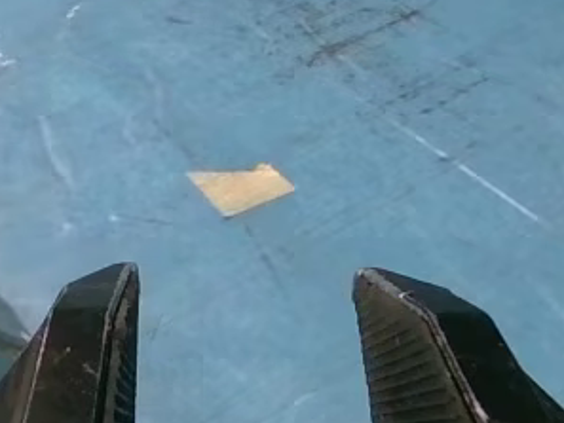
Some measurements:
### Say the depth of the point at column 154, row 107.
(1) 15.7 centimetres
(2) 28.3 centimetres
2

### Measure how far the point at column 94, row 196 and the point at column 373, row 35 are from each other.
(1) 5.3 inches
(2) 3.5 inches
1

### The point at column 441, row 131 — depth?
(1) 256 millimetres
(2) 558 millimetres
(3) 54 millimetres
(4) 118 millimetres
1

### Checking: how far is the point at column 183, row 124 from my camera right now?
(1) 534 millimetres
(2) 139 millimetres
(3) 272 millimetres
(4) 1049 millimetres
3

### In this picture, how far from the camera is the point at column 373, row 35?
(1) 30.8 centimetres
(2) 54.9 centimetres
1

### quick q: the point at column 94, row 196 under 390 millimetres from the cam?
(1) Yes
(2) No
1

